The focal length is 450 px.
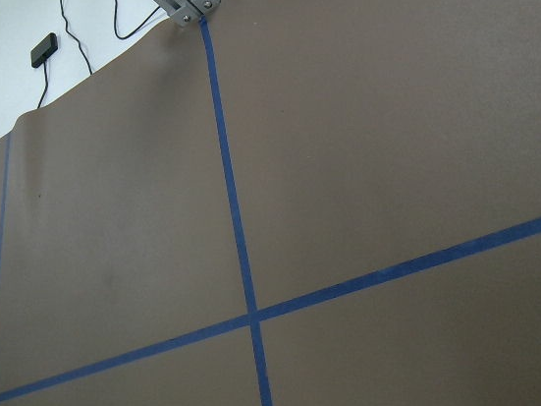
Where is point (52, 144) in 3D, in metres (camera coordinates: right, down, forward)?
(-0.310, -0.084, 0.652)

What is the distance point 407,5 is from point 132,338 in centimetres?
42.1

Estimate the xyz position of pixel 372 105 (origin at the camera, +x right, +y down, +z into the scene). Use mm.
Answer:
(91, -86, 398)

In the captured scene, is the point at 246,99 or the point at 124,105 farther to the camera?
the point at 124,105

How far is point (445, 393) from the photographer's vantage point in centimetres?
30.7

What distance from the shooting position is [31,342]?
21.79 inches

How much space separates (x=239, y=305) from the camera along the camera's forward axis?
414mm

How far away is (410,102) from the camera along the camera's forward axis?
37.9 centimetres

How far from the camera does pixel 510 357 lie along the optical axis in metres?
0.292

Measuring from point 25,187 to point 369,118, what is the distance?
515 mm

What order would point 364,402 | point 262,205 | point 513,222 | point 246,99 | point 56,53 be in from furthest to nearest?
1. point 56,53
2. point 246,99
3. point 262,205
4. point 364,402
5. point 513,222

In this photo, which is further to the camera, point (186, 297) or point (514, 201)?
point (186, 297)

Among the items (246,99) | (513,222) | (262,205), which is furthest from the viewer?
(246,99)

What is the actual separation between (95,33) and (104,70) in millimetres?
309

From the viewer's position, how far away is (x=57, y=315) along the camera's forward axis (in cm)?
54.3

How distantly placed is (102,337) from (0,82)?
81.9cm

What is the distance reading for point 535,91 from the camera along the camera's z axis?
1.077ft

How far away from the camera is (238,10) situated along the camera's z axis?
1.719 ft

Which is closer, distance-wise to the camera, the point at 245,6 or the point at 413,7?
the point at 413,7

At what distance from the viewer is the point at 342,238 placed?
1.241 feet

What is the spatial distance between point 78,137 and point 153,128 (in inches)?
5.75

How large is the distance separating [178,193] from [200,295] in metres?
0.118

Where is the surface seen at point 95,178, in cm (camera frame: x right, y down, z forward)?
(-22.0, -3.1, 57.8)
